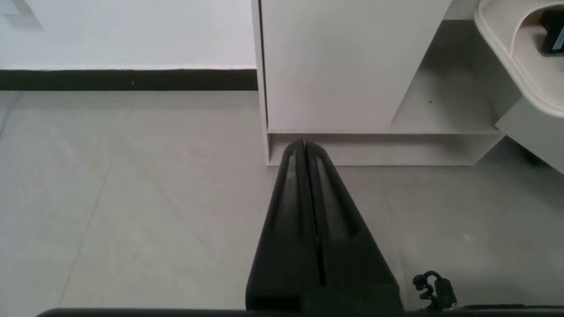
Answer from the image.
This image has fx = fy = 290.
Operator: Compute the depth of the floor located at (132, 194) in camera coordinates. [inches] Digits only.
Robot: 21.3
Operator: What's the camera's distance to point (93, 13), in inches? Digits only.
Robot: 21.0
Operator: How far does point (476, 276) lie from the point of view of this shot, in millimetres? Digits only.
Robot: 464
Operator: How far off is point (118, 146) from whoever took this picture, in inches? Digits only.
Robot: 23.4
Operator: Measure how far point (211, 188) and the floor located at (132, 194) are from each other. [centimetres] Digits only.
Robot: 14.7
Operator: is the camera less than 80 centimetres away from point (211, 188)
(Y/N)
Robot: Y.
